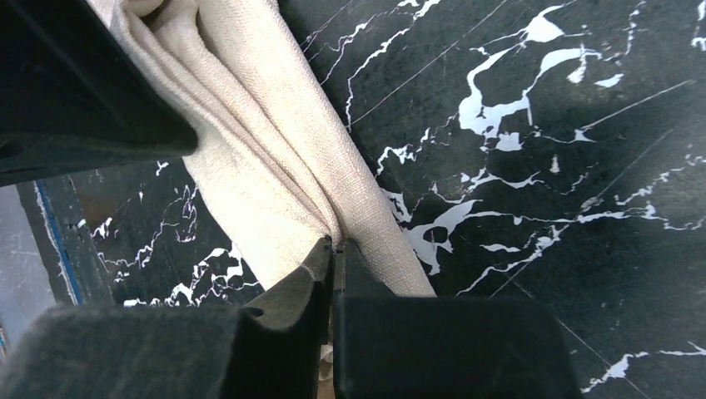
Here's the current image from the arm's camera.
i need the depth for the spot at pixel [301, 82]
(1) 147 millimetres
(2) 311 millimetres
1
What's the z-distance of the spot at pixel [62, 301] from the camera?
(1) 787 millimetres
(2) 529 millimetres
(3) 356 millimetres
3
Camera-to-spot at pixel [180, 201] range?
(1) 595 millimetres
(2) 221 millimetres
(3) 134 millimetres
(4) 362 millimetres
2
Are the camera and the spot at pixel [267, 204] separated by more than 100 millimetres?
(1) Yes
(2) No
1
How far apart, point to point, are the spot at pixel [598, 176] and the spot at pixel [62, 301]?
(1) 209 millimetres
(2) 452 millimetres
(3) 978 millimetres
2
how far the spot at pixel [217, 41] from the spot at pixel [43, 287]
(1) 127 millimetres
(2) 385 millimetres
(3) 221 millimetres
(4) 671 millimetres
2
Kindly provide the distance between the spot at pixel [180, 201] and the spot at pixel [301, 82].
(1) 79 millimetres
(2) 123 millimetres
2
